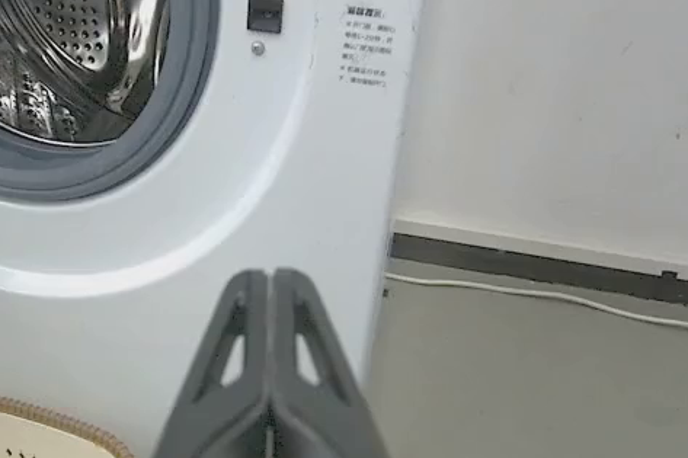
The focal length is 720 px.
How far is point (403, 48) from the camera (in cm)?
41.8
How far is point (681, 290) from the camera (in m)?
1.002
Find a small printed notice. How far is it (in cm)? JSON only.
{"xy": [368, 35], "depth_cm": 42.0}
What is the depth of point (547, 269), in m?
1.043
